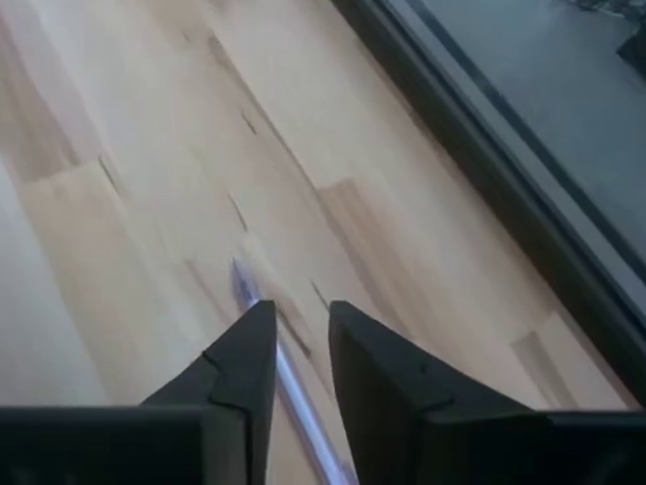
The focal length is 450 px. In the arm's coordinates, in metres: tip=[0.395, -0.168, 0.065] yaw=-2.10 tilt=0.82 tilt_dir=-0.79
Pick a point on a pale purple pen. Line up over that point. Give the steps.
Pale purple pen: pixel (321, 445)
Where the gripper would land: (234, 365)
Offset right in the image: about 0.036 m
Offset up in the image: about -0.030 m
Image right, in the arm's axes = (cos(yaw), sin(yaw)) = (cos(-2.10), sin(-2.10)) = (-0.505, -0.863)
Image up, in the arm's axes = (-sin(yaw), cos(yaw)) = (0.863, -0.505)
Move = offset right * image right + offset up * image up = 0.036 * (-0.505, -0.863) + (-0.030) * (0.863, -0.505) = (-0.044, -0.016) m
Goal = tip + move = (0.395, -0.168) + (-0.044, -0.016) = (0.351, -0.184) m
Distance to move = sqrt((-0.044)^2 + (-0.016)^2) = 0.047 m
Lined up already (within 0.02 m)? 0.047 >= 0.02, so no
